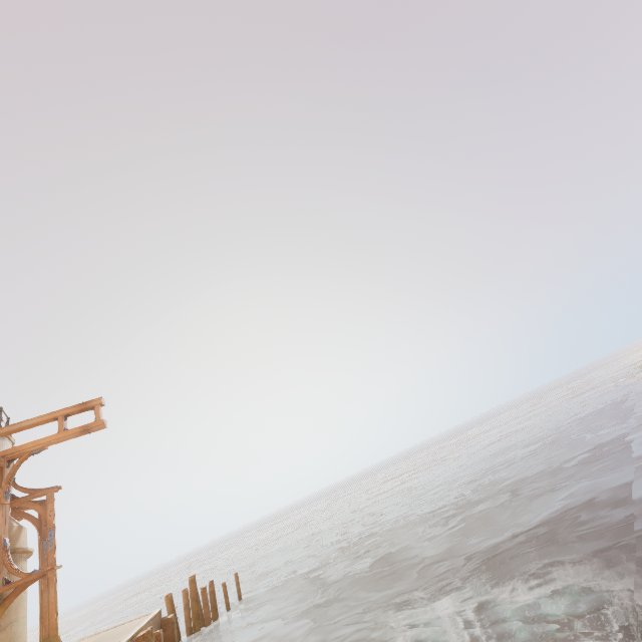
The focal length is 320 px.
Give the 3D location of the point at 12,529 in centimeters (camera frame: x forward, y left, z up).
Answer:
(947, 910, -614)

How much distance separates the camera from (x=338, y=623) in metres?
10.4

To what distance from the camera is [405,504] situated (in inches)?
1054

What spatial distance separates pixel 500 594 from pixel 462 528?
269 inches

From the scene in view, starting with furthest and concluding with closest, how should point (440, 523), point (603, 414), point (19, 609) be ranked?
point (603, 414) > point (440, 523) > point (19, 609)

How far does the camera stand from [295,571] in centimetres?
2102

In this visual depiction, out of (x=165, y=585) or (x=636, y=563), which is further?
(x=165, y=585)

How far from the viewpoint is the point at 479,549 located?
1102cm

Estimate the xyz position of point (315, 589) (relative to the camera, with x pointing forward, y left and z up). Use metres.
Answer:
(15.17, 0.26, -12.68)

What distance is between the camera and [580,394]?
52312 millimetres

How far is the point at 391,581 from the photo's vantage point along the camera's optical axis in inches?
466

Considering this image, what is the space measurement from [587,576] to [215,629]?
1388cm

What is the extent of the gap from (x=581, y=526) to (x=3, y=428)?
1733 centimetres

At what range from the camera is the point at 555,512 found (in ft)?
36.6

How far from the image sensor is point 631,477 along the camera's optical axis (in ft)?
36.1

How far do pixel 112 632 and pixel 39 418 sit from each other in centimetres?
858

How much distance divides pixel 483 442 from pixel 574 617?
4866 centimetres

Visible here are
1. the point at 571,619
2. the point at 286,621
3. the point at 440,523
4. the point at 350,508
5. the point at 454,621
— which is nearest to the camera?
the point at 571,619

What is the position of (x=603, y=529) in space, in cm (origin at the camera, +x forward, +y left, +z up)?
(861, -757, -558)

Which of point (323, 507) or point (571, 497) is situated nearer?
point (571, 497)

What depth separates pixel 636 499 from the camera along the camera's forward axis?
30.8ft

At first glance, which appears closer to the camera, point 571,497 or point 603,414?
point 571,497

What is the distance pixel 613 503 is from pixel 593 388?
5531cm
